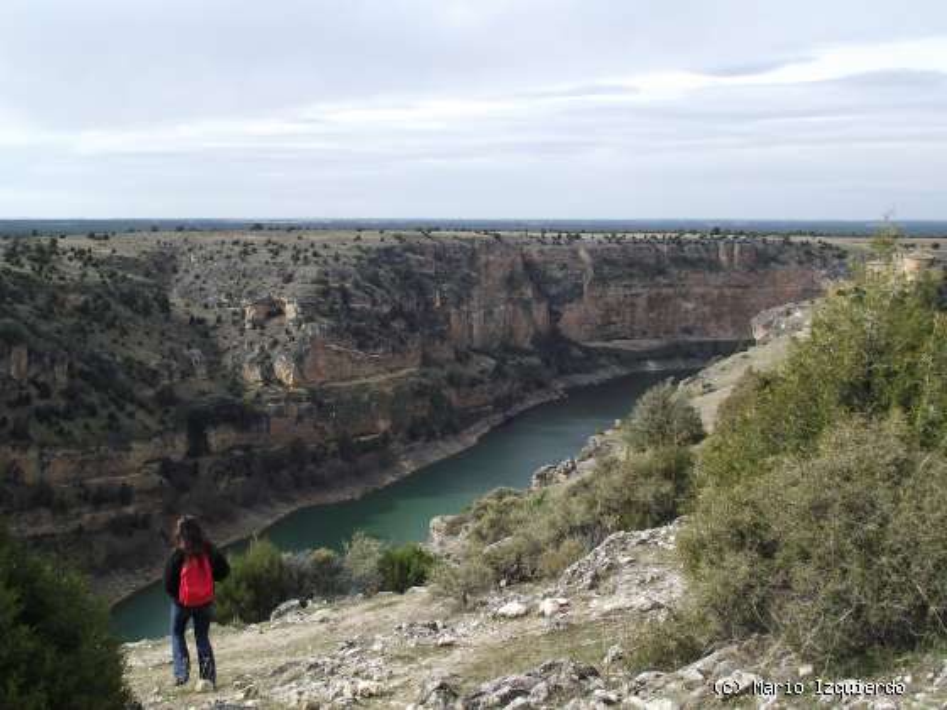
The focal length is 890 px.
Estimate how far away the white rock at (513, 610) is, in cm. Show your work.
Endpoints: (495, 613), (527, 606)
Physical size ≈ 29.2 cm
Size in the image = √((527 - 495)² + (613 - 606)²) = 33 px
Depth = focal length · physical size / size in the image = 890 · 29.2 / 33 = 787.5 cm
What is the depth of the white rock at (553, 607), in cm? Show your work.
Endpoints: (538, 606), (568, 606)
Physical size ≈ 26.1 cm
Size in the image = 568 - 538 = 30 px
Depth = focal length · physical size / size in the image = 890 · 26.1 / 30 = 774.3 cm
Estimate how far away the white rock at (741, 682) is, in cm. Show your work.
Endpoints: (714, 682), (761, 680)
Physical size ≈ 24.1 cm
Size in the image = √((761 - 714)² + (682 - 680)²) = 47 px
Depth = focal length · physical size / size in the image = 890 · 24.1 / 47 = 456.4 cm
